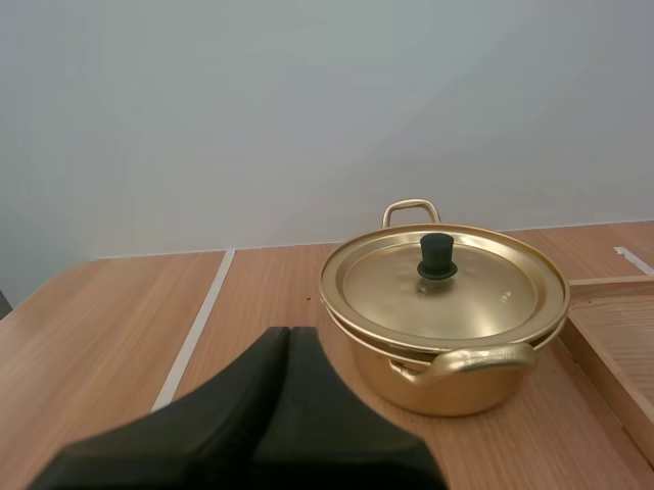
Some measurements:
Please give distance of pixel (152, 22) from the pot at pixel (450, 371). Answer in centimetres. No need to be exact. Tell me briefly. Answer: ~41 cm
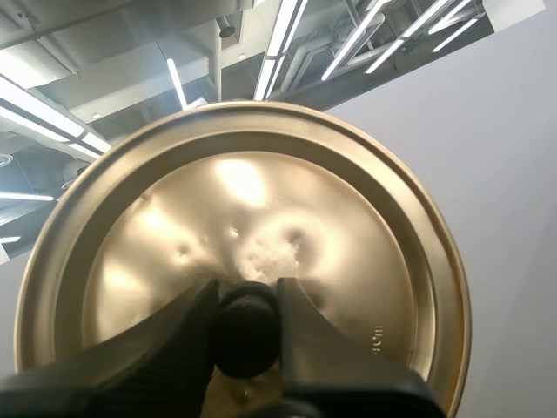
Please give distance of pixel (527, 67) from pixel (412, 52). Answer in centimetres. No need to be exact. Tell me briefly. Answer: ~509 cm
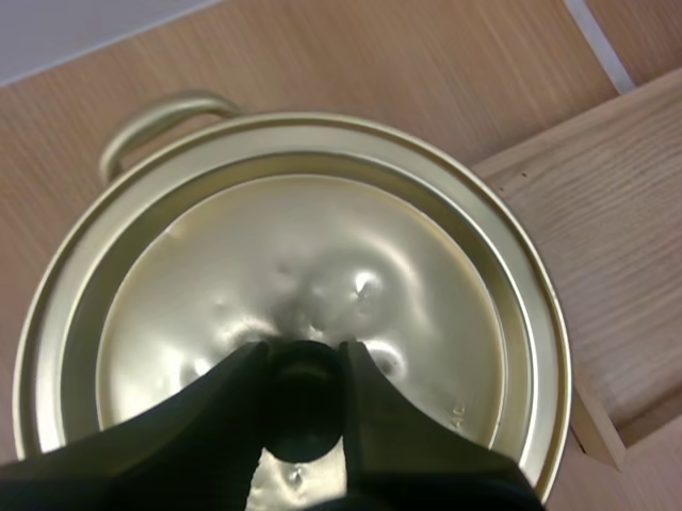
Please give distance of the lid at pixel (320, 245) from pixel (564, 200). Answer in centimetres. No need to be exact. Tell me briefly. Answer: ~15 cm
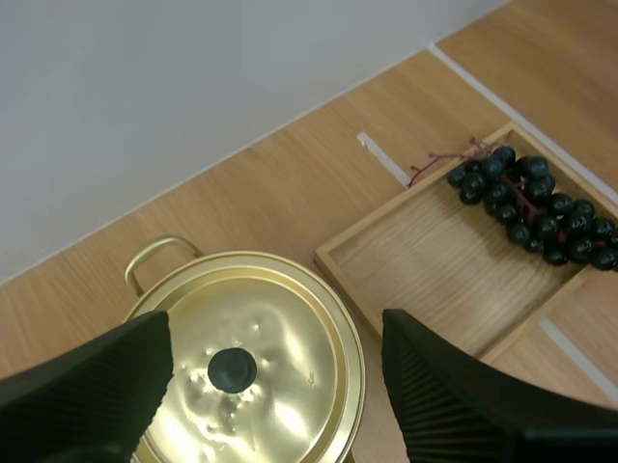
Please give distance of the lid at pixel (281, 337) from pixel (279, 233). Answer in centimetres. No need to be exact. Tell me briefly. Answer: ~13 cm
